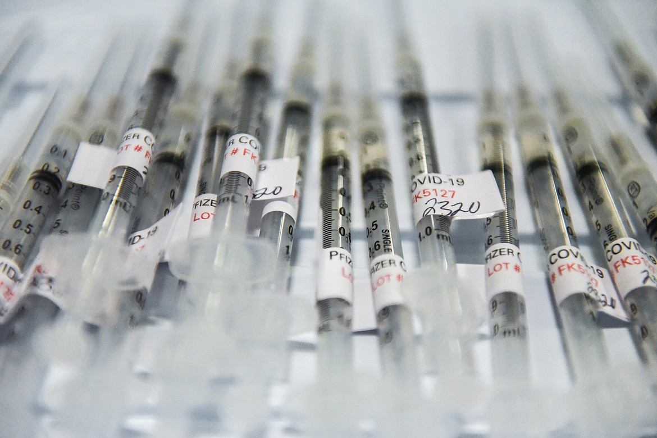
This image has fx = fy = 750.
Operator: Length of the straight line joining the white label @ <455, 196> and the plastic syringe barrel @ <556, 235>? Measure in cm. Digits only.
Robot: 1.9
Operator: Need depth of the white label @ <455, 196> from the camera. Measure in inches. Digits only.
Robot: 5.2
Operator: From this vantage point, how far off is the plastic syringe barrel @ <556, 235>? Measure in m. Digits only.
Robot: 0.131
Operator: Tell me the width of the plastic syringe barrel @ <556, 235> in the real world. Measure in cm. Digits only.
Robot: 0.6
